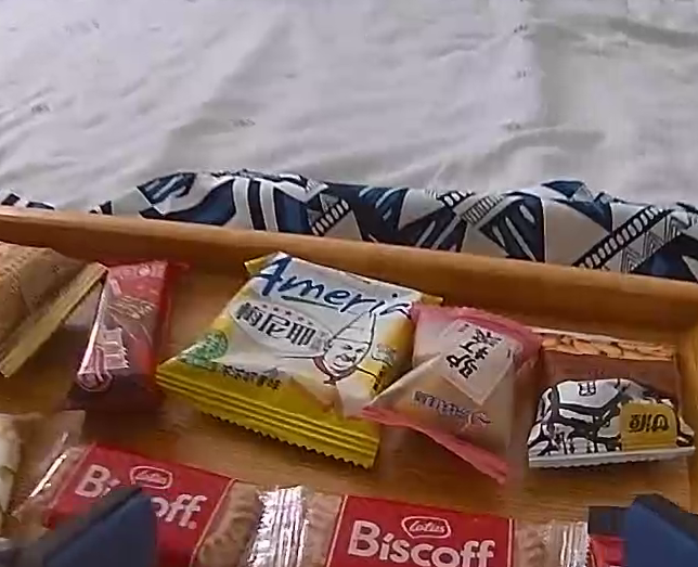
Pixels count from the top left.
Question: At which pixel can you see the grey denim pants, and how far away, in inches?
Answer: Not visible.

Question: Locate a dark red bar with one point.
Answer: x=127, y=333

Question: Point to the black-and-white pack, then give the depth in inches.
Answer: x=609, y=425, 9 in

Question: Is the pink pack less than 6 in away from where the picture was taken? (Y/N)
Answer: N.

